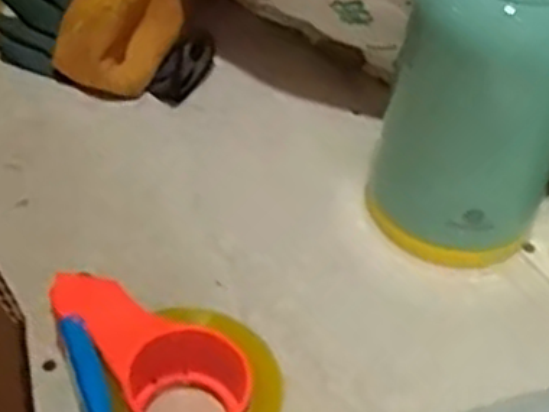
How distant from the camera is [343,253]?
75.0 centimetres

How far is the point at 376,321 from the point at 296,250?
0.08 meters

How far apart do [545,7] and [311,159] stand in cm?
24.5

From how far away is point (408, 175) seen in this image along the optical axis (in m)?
0.72

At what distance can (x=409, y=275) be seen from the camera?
0.74 m

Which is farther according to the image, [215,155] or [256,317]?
[215,155]

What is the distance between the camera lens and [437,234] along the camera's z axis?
0.73 meters

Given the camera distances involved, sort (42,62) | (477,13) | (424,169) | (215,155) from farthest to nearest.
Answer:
(42,62) > (215,155) > (424,169) > (477,13)

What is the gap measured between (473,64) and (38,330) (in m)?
0.36

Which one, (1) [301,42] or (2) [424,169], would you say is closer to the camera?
(2) [424,169]

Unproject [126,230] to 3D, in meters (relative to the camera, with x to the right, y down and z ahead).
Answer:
(-0.112, 0.019, 0.730)

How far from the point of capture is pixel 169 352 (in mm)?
636

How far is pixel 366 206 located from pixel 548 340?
0.18 metres

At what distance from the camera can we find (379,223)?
2.550 feet

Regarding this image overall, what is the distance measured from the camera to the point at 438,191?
28.01 inches

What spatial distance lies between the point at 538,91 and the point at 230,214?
24.7cm

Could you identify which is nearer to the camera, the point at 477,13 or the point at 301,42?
the point at 477,13

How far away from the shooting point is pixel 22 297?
70.3cm

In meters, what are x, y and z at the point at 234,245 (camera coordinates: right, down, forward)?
(-0.030, 0.030, 0.739)

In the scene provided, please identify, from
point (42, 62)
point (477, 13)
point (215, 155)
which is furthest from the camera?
point (42, 62)

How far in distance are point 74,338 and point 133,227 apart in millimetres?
139

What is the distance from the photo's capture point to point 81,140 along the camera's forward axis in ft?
2.58

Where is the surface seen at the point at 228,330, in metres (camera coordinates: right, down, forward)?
(-0.028, 0.076, 0.600)
